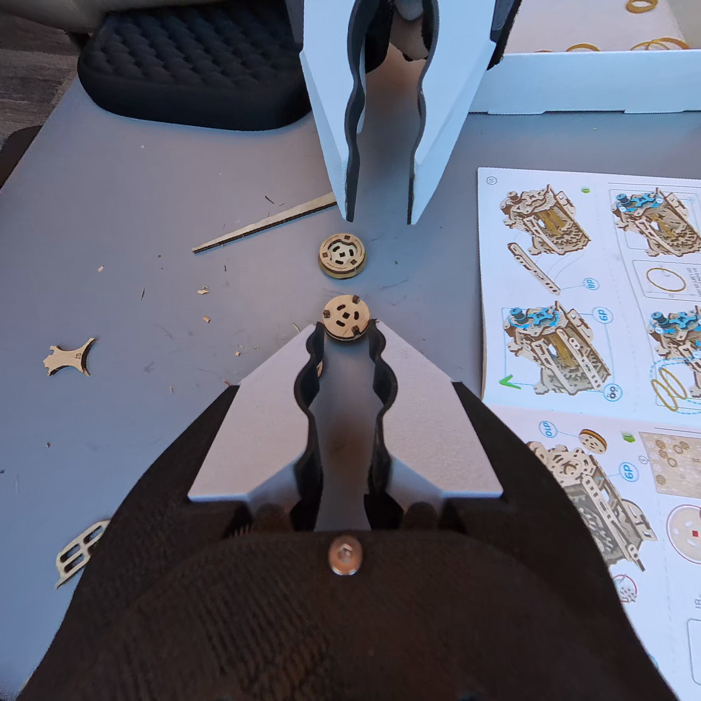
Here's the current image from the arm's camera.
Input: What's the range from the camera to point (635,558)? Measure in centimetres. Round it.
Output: Depth: 12 centimetres.
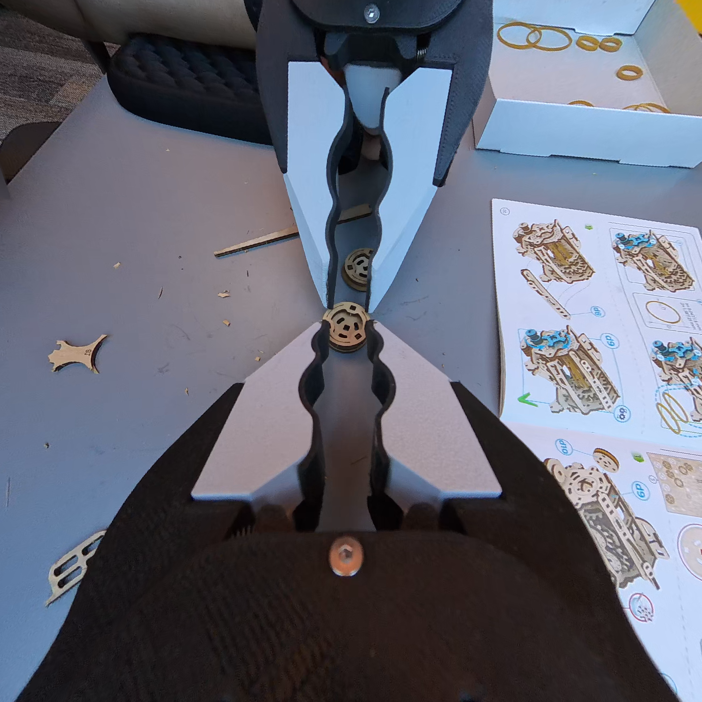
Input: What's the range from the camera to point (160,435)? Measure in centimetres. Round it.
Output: Depth: 14 centimetres.
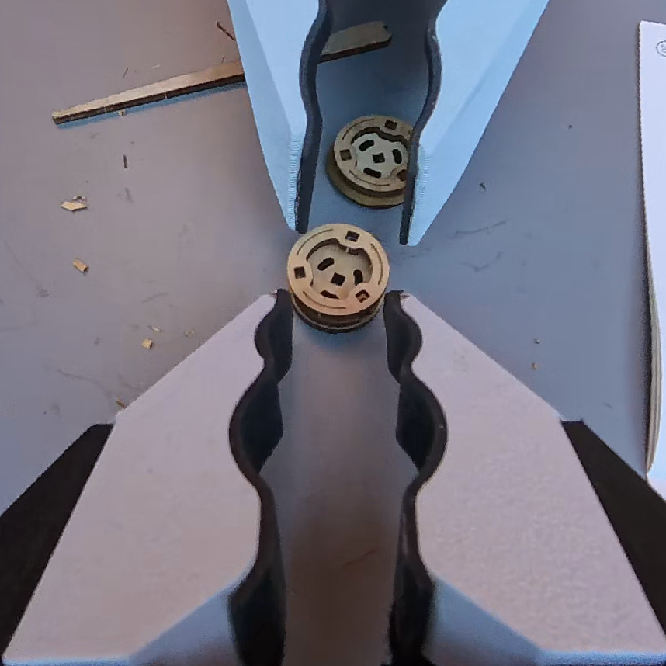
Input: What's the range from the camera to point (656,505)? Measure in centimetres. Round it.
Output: Depth: 8 centimetres.
